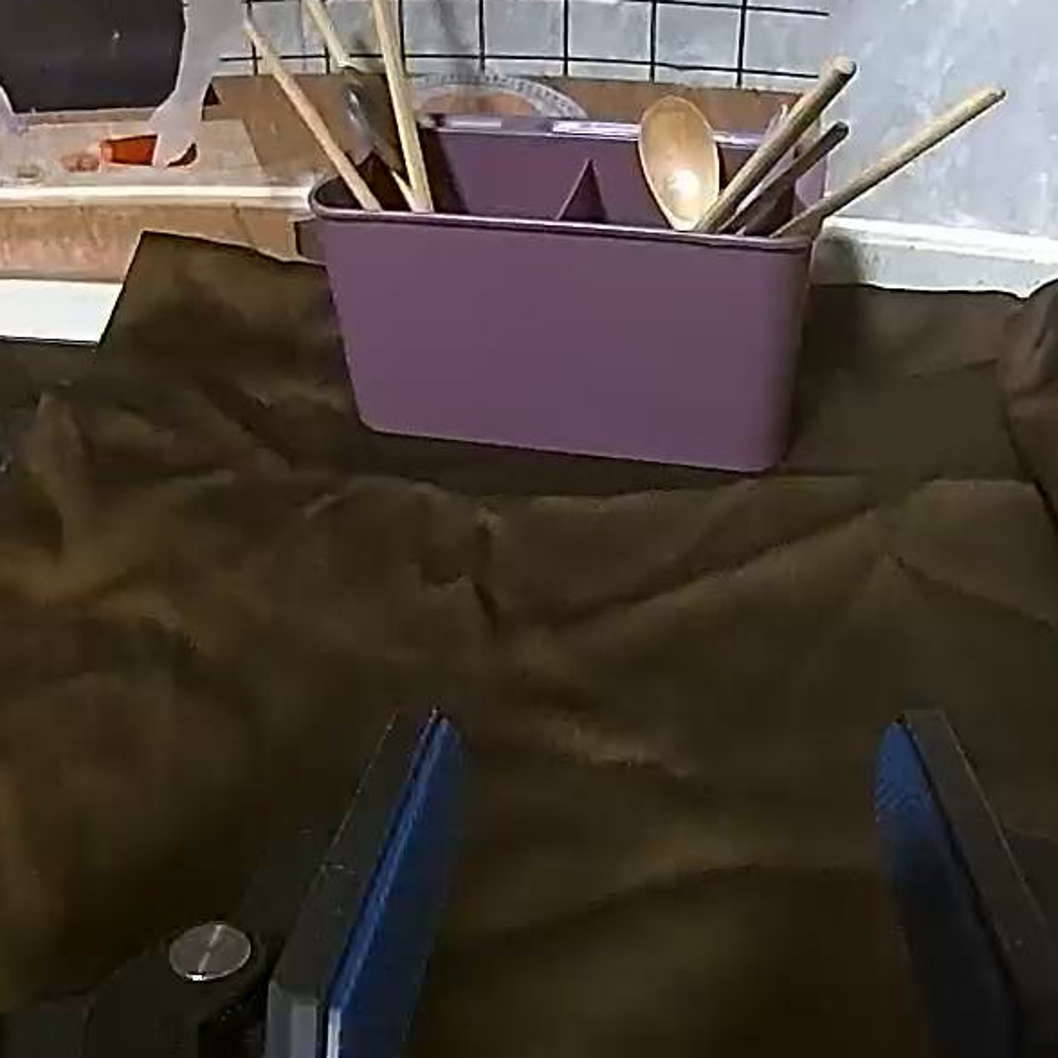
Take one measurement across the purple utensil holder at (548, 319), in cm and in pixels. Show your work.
Real span ≈ 18.4 cm
Edge pixels: (321, 259), (803, 312)
Apparent span = √((803 − 321)² + (312 − 259)²) = 485 px
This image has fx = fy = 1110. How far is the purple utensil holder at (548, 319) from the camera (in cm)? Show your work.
Depth = focal length × real span / apparent span = 1110 × 18.4 / 485 = 42.1 cm
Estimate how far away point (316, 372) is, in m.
0.479
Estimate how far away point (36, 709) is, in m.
0.316
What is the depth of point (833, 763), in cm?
31.9
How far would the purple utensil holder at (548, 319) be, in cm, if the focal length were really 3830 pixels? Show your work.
Depth = focal length × real span / apparent span = 3830 × 18.4 / 485 = 145.3 cm
